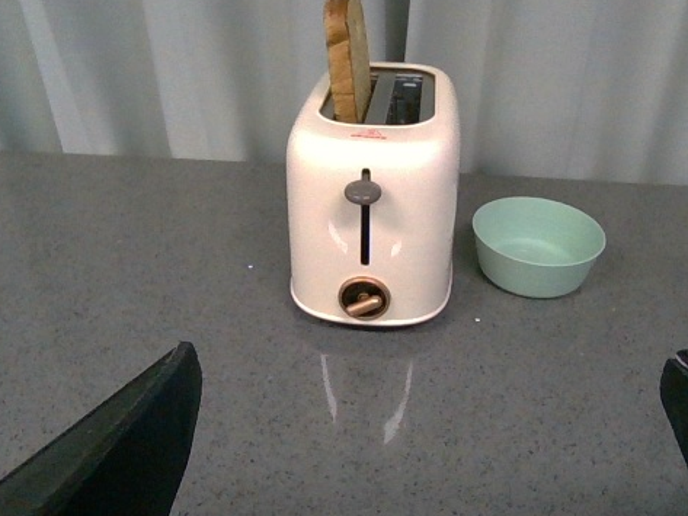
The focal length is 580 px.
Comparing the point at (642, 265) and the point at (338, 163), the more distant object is the point at (642, 265).
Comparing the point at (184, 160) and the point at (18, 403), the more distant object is the point at (184, 160).
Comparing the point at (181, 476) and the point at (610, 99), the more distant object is the point at (610, 99).
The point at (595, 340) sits 46.2 centimeters from the camera.
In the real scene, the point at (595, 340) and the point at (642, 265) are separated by 14.5 centimeters, point to point.
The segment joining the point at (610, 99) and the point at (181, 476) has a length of 69.0 centimeters.
